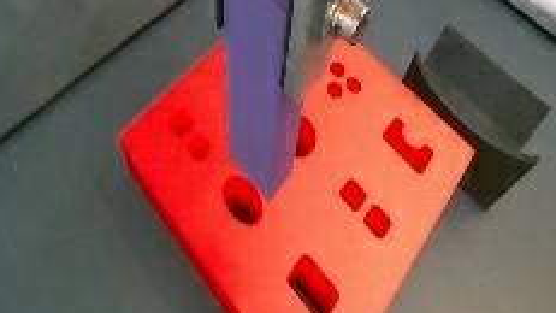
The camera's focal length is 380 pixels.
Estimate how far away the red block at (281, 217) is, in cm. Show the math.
Actual size ≈ 22.7 cm
Edges: (212, 287), (408, 91)
Size in the image = √((408 - 212)² + (287 - 91)²) = 277 px
Depth = focal length · actual size / size in the image = 380 · 22.7 / 277 = 31.1 cm
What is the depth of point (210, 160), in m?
0.323
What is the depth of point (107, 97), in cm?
40.8
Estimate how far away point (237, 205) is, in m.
0.343
